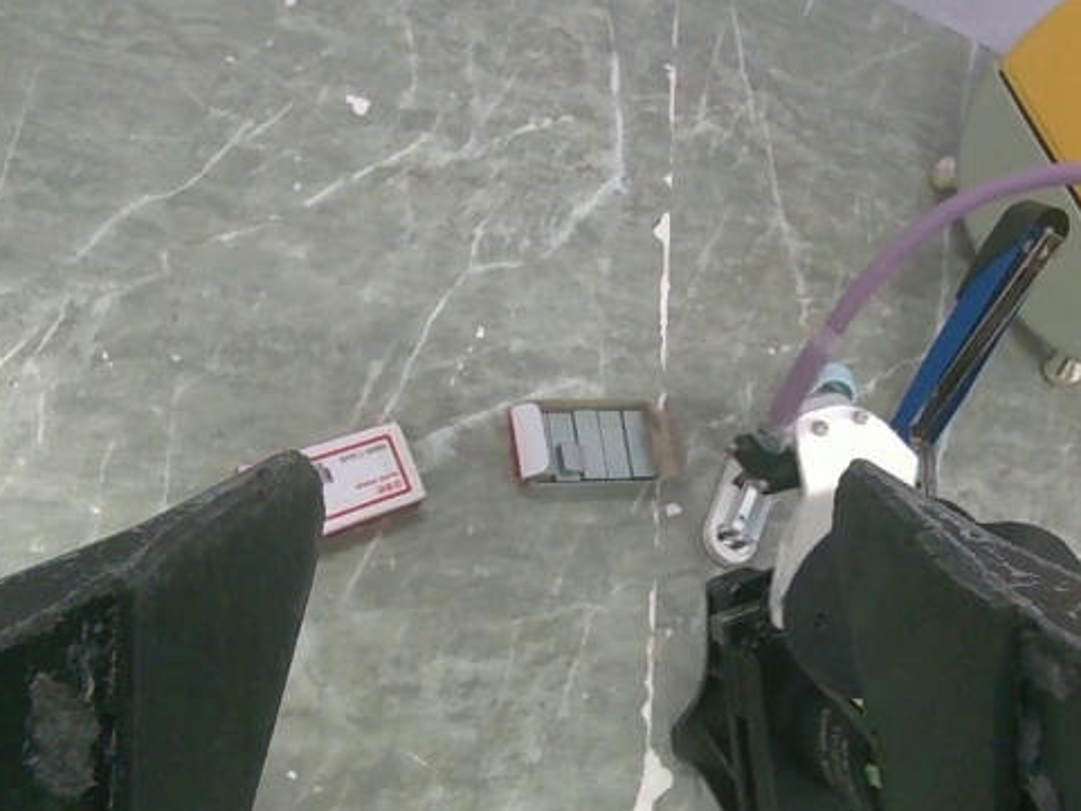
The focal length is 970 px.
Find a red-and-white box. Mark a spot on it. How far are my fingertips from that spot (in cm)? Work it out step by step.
Where the fingertips would meet: pixel (573, 477), depth ≈ 14.9 cm
Red-and-white box: pixel (367, 468), depth ≈ 40.6 cm
Ahead = object depth - fingertip depth = 40.6 - 14.9 = 25.7 cm
Right of the fingertips ≈ -9.7 cm
Down from the fingertips ≈ 2.7 cm
Total distance = √(ahead² + right² + down²) = √(25.7² + (-9.7)² + 2.7²) = 27.6 cm
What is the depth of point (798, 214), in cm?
61.0
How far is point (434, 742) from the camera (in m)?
0.391
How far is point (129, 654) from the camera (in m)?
0.090
